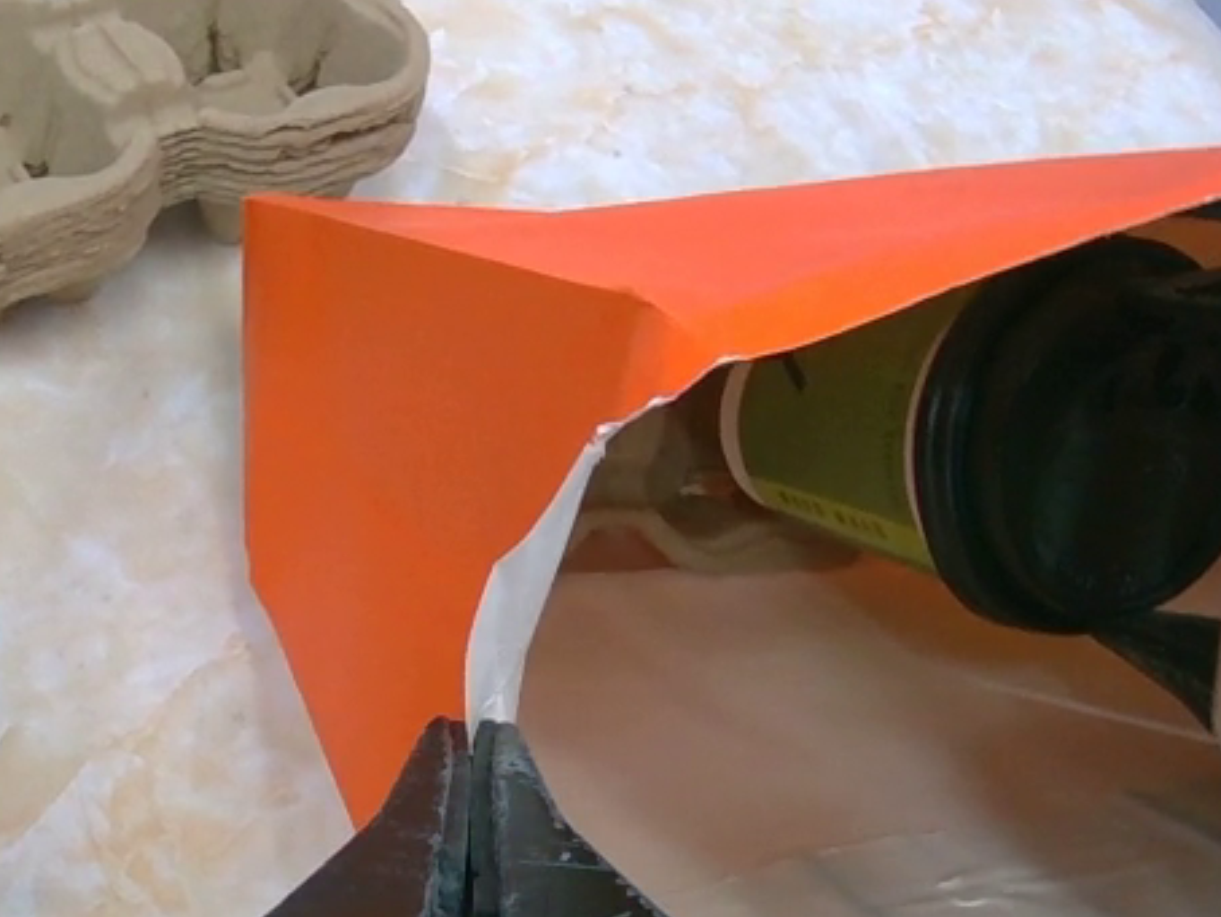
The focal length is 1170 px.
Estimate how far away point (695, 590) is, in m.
0.374
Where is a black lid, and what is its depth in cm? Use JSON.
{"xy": [1098, 388], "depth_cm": 23.9}
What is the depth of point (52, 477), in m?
0.380
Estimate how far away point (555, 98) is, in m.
0.532
